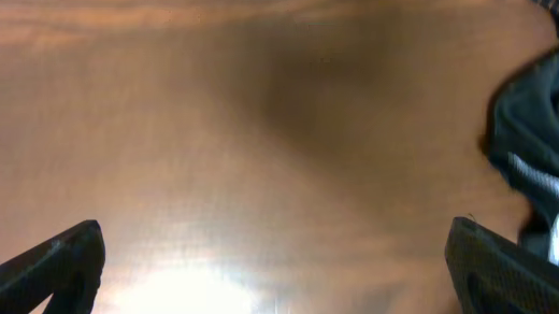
Relative to my fingers, the black fabric located at (x=556, y=109) is on my right.
For the fingertips to be even with the black fabric located at (x=556, y=109), the arm must advance 136 mm.
